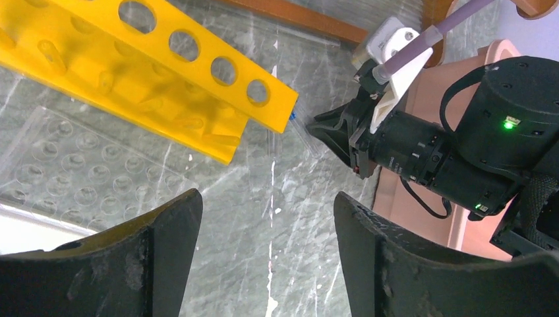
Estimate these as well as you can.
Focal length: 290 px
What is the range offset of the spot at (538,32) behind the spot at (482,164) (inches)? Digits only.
16.9
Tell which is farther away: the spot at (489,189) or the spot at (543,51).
spot at (543,51)
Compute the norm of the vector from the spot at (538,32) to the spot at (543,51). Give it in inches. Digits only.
1.8
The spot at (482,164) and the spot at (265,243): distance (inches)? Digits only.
9.5
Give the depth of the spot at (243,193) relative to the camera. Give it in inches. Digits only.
13.0
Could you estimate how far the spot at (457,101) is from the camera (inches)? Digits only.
14.3
